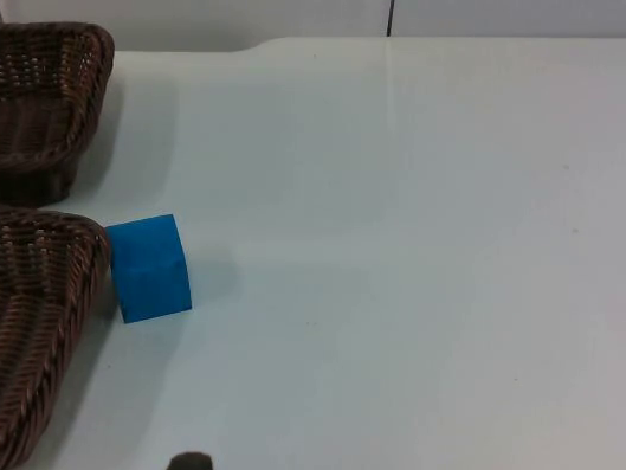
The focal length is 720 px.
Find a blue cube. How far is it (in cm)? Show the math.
Position in the image: (148, 265)
Endpoints: (139, 220), (158, 315)
Apparent span = sqrt((158 - 139)**2 + (315 - 220)**2) = 97 px
Real span ~ 6.7 cm
Distance = focal length * real span / apparent span = 720 * 6.7 / 97 = 49.7 cm
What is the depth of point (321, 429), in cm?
44.1
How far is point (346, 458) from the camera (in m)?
0.43
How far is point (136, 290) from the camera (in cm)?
47.9
